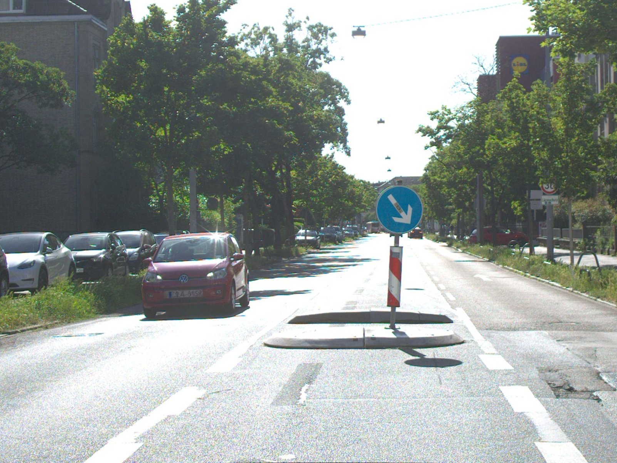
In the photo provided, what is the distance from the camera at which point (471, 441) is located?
904 cm

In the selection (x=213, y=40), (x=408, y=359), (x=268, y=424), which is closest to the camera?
(x=268, y=424)

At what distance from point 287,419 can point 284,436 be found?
89 centimetres

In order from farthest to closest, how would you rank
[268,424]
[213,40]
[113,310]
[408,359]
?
[213,40], [113,310], [408,359], [268,424]

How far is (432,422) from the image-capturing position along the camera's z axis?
32.2 feet

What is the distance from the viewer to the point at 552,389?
11638 mm

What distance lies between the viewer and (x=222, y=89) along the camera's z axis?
36.8 m

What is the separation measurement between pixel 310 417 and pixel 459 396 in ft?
5.58

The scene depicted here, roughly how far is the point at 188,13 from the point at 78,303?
15.5 m

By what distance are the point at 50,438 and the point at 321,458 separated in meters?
2.17

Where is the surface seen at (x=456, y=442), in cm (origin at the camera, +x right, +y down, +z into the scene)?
(103, 145, 915)

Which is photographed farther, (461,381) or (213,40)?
(213,40)

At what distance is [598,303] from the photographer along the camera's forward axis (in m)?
26.1

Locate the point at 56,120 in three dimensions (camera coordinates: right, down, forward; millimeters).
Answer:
(-13918, -6088, 73123)

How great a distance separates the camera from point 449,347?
15861mm

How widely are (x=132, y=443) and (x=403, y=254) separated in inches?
305

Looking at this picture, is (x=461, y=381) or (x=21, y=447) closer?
(x=21, y=447)

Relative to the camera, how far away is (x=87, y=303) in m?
25.0

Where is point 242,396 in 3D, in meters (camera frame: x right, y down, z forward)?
(-0.59, 1.45, 11.71)

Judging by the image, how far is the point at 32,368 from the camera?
47.3ft

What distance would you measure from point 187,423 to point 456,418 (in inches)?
81.2

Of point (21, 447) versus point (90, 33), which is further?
point (90, 33)

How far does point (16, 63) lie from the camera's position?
63.1 m
